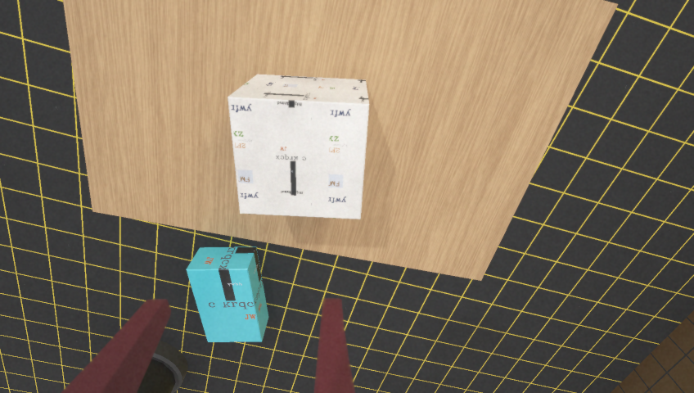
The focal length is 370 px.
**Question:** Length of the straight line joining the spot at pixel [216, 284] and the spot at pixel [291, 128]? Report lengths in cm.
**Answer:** 20.7

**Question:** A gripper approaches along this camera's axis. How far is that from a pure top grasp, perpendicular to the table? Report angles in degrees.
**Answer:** 28

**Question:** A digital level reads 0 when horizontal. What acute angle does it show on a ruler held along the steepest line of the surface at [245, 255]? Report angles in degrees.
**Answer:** 90

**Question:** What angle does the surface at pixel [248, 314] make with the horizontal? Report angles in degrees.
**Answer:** 0

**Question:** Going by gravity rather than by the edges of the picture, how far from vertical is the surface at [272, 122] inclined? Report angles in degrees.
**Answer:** 90

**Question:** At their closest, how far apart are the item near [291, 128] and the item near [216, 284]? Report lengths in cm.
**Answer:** 9.3

